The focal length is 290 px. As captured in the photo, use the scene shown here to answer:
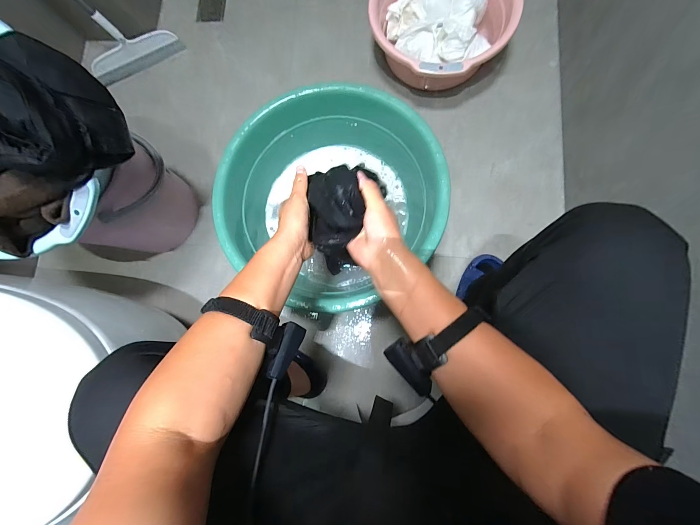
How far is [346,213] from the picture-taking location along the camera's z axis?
0.40 m

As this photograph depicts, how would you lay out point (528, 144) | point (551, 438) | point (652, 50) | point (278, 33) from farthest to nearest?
point (278, 33)
point (528, 144)
point (652, 50)
point (551, 438)

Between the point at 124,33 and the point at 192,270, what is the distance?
0.80m

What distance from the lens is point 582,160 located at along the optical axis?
77.4 cm

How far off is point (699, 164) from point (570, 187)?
0.33 meters

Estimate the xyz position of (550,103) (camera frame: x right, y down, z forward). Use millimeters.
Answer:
(608, -482, 893)

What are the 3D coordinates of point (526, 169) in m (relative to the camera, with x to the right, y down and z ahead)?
(0.512, -0.270, 0.855)

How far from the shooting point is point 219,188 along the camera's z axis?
671 millimetres

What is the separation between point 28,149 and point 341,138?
0.61m

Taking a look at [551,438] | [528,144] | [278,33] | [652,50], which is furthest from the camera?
[278,33]

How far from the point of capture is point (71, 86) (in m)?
0.43

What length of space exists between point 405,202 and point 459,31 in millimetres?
458

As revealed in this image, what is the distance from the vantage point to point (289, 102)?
701 mm

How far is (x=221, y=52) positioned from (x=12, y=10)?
23.26 inches

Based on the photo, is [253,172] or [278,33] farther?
[278,33]

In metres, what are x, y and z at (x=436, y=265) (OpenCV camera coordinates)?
(0.247, 0.008, 0.840)

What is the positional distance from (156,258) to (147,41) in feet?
2.44

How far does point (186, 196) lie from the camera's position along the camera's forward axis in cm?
86.1

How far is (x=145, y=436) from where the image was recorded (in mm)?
224

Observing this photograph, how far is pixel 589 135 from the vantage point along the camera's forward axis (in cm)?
75.3

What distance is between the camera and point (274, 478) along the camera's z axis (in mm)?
339

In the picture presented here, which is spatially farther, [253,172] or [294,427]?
[253,172]

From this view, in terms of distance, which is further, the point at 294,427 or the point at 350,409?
the point at 350,409
